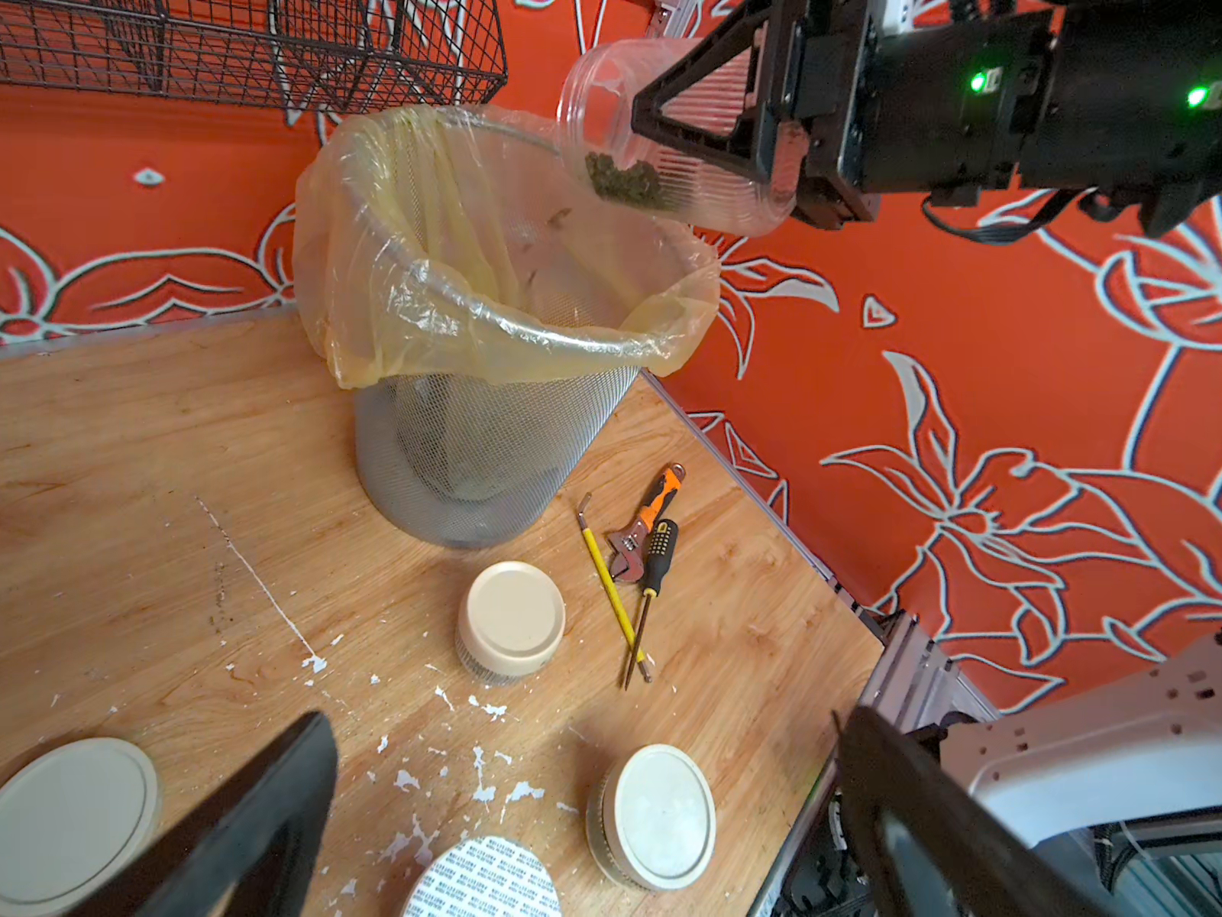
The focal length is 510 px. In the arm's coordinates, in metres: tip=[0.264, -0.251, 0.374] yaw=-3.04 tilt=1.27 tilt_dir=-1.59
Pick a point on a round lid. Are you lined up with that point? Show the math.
Round lid: pixel (485, 876)
Where the gripper would land if lowered vertically: (371, 912)
Error right in the image ≈ 0.043 m
Error up in the image ≈ 0.007 m
Image right, in the arm's axes = (cos(yaw), sin(yaw)) = (cos(-3.04), sin(-3.04)) = (-0.995, -0.101)
Image up, in the arm's axes = (-sin(yaw), cos(yaw)) = (0.101, -0.995)
Move = error right × image right + error up × image up = 0.043 × (-0.995, -0.101) + 0.007 × (0.101, -0.995) = (-0.042, -0.011) m
New position = tip + move = (0.264, -0.251) + (-0.042, -0.011) = (0.222, -0.262) m
Length of the move = √((-0.042)² + (-0.011)²) = 0.043 m
Lined up (within 0.02 m)? 0.043 ≥ 0.02, so no
